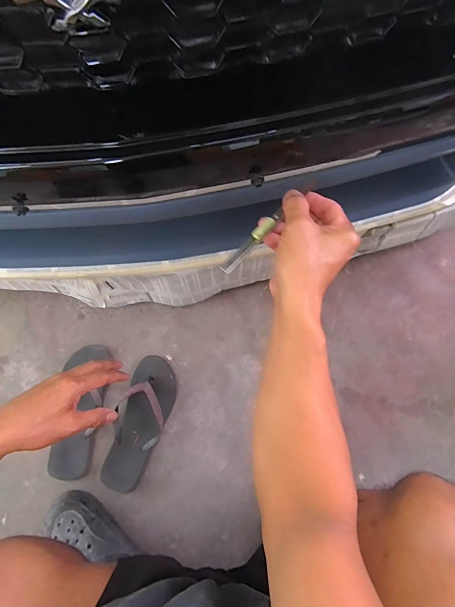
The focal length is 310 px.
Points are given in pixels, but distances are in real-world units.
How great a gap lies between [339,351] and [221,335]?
26.5 cm

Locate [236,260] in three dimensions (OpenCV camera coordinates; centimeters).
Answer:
(0.9, -4.5, 32.0)

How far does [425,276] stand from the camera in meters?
0.731

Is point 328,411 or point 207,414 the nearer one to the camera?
point 328,411

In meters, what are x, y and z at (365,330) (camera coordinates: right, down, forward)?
(0.314, 0.061, 0.704)

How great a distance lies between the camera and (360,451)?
64.0cm

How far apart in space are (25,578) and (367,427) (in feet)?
1.994

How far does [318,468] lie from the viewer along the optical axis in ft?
0.894

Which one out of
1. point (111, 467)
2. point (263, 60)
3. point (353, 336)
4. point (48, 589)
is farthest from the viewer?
point (353, 336)

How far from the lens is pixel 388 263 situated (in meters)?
0.739

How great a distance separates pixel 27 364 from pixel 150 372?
27.1cm

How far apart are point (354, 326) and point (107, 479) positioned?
620 millimetres

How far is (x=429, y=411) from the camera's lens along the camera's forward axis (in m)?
0.669

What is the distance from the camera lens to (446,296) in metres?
0.727

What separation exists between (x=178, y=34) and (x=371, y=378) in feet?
2.219

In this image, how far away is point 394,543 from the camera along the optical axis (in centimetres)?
28.7

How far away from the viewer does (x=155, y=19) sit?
0.742 ft

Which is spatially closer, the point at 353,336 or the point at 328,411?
the point at 328,411

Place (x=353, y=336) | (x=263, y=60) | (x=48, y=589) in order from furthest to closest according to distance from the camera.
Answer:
1. (x=353, y=336)
2. (x=48, y=589)
3. (x=263, y=60)

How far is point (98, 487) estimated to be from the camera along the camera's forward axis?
0.630 m

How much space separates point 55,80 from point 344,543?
17.77 inches

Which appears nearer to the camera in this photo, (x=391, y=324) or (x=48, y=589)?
(x=48, y=589)

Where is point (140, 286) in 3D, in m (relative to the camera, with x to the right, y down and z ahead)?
(-0.172, -0.034, 0.615)
